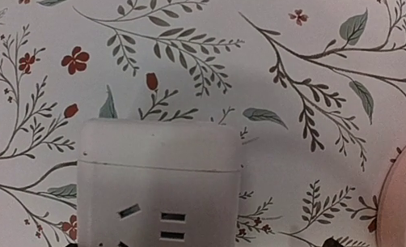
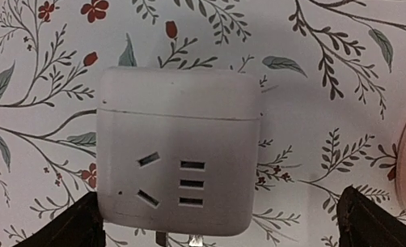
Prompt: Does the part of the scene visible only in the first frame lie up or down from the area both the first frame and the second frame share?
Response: up

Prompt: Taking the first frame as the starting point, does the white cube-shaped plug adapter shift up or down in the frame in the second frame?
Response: up

